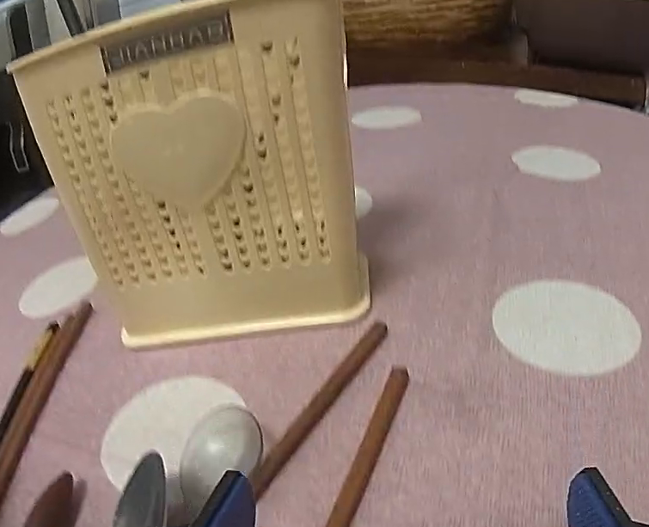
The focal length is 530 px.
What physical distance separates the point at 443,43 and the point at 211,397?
29.46 inches

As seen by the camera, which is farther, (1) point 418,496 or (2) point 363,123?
(2) point 363,123

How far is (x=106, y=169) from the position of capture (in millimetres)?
210

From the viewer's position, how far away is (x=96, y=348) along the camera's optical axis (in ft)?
0.892

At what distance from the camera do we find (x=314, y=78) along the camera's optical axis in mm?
189

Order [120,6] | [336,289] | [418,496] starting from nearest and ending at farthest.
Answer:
1. [418,496]
2. [336,289]
3. [120,6]

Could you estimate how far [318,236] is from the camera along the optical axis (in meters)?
0.229

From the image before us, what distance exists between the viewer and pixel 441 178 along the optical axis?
0.379 meters

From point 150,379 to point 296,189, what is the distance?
0.376 ft

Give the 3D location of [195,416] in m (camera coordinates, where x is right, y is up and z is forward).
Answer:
(-0.057, -0.064, 0.217)

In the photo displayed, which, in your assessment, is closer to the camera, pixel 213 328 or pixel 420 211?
pixel 213 328

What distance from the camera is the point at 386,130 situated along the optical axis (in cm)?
48.7

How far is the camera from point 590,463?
161 millimetres

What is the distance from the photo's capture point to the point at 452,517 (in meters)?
0.156

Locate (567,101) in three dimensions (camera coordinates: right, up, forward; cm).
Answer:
(26.1, 18.8, 52.6)

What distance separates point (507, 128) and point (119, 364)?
1.252ft

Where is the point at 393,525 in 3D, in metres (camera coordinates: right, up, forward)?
(0.021, -0.086, 0.157)

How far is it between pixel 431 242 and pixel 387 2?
1.976 ft

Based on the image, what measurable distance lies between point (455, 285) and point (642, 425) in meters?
0.120

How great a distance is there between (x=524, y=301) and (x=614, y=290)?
0.164ft

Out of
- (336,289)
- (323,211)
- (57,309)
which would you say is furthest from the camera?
(57,309)

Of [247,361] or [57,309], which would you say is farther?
[57,309]

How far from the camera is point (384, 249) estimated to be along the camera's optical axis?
11.97 inches
